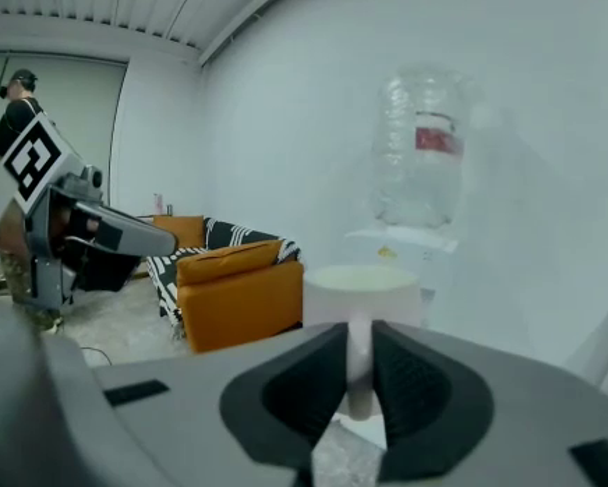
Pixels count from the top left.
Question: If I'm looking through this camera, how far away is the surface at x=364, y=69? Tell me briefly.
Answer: Relative to the camera, the surface at x=364, y=69 sits at a depth of 81.2 cm.

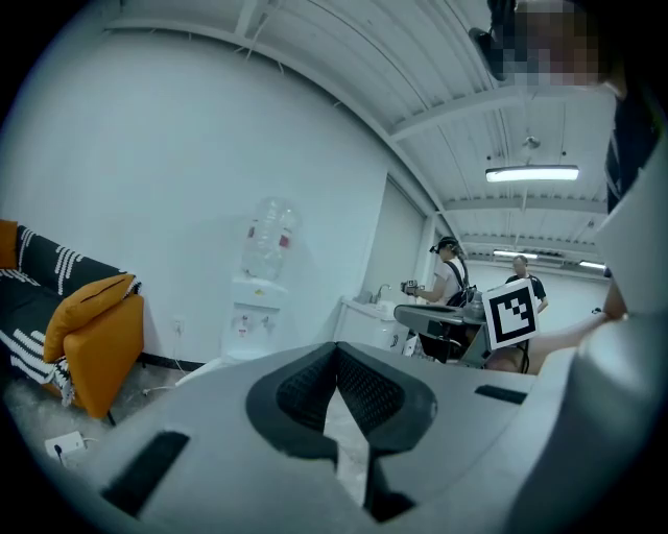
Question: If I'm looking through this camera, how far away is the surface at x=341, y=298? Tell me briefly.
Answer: Relative to the camera, the surface at x=341, y=298 sits at a depth of 156.2 cm.

